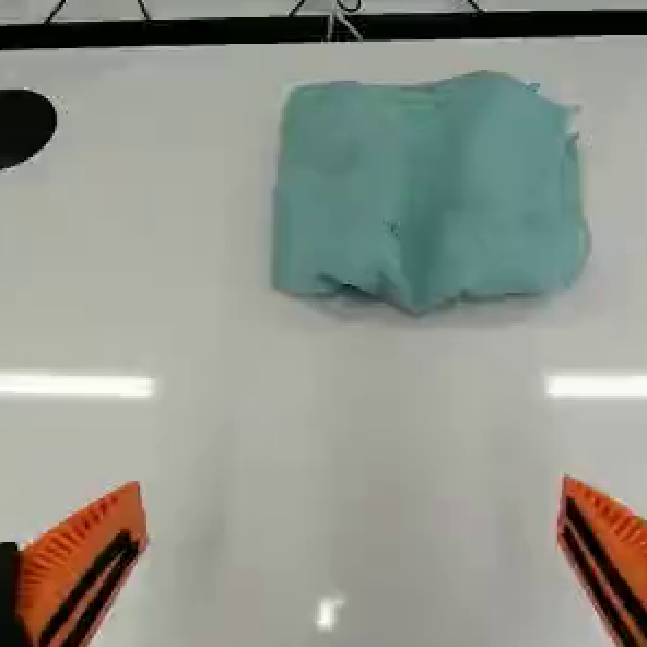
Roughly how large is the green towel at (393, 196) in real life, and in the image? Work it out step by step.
Real size ~ 20.9 cm
Edge pixels: (273, 205), (578, 183)
Size in the image = sqrt((578 - 273)**2 + (205 - 183)**2) = 306 px
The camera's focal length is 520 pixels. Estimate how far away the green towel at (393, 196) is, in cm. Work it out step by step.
Distance = focal length * real size / size in the image = 520 * 20.9 / 306 = 35.5 cm
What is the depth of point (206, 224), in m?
0.366
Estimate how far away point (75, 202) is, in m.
0.374
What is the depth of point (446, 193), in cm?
34.3
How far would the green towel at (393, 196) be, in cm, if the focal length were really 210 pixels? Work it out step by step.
Distance = focal length * real size / size in the image = 210 * 20.9 / 306 = 14.3 cm
